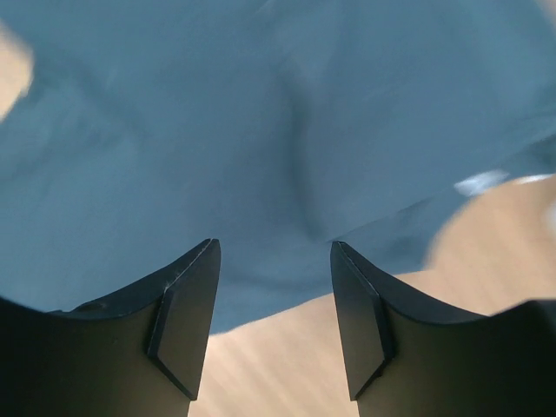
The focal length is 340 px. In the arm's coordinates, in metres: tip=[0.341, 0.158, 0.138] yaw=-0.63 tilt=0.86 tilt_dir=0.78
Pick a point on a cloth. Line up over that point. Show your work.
Cloth: at (274, 128)
Going straight down, the gripper lands at: (248, 226)
Error right in the picture: about 0.020 m
Error up in the picture: about 0.078 m
Picture right, in the arm's axes = (cos(yaw), sin(yaw)) = (cos(-0.63), sin(-0.63)) = (0.808, -0.589)
Picture up, in the arm's axes = (-sin(yaw), cos(yaw)) = (0.589, 0.808)
Move = error right * picture right + error up * picture up = 0.020 * (0.808, -0.589) + 0.078 * (0.589, 0.808) = (0.062, 0.051) m
New position = tip + move = (0.341, 0.158) + (0.062, 0.051) = (0.403, 0.209) m
Distance to move = sqrt(0.062^2 + 0.051^2) = 0.080 m
Lined up to begin with (within 0.02 m)? 0.080 >= 0.02, so no
